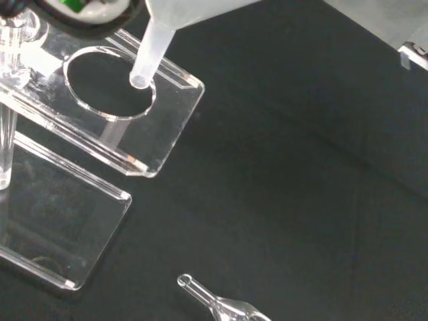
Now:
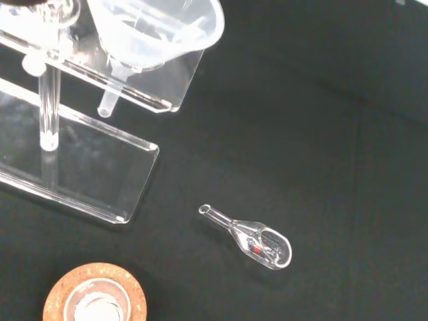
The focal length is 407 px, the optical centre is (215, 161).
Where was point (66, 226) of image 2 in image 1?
[1, 287]
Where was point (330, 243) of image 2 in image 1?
out of view
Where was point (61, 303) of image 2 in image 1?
out of view
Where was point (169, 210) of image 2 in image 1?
[133, 276]
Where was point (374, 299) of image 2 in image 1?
out of view
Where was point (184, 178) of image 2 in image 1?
[157, 236]
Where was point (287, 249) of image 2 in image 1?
out of view
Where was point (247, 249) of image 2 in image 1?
out of view
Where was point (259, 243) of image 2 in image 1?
out of view
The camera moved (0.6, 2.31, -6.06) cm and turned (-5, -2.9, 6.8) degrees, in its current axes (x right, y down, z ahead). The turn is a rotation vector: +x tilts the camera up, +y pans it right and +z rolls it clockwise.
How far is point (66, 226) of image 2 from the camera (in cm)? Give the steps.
Match in image 1: (1, 287)
Lens distortion: small
Corrected for the turn = (1, 287) rotated by (5, 2.9, -6.8) degrees = (45, 268)
Shift in y = 268 - 226 = 42 px
Pixels from centre = 268 - 161 = 107 px
Depth = (focal length · move down - pixels from centre · move ahead) / shift = (407 · 2.31 - 107 · (-6.06)) / 42 = (940.17 - (-648.42)) / 42 = 1588.59 / 42 = 37.8 cm
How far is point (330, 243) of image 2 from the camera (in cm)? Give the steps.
Match in image 1: out of view, so can't triangulate
Depth by eye ≈ 47.3 cm
